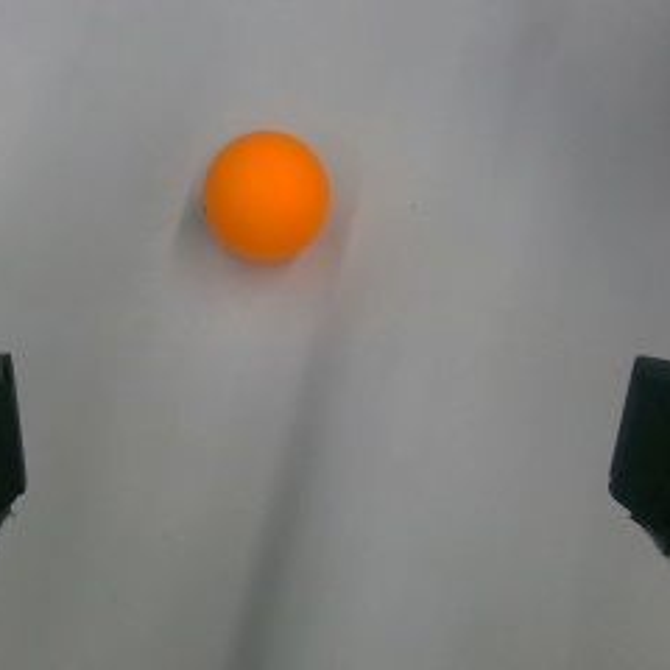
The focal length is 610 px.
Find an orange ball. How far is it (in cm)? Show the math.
Pixel: (269, 177)
Opposite edges: (266, 132), (266, 261)
Size in pixels = 261 - 132 = 129 px
True size ~ 3.9 cm
Depth = focal length * true size / size in pixels = 610 * 3.9 / 129 = 18.4 cm
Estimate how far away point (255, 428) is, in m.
0.199
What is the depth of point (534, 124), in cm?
21.7
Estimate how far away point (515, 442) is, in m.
0.193
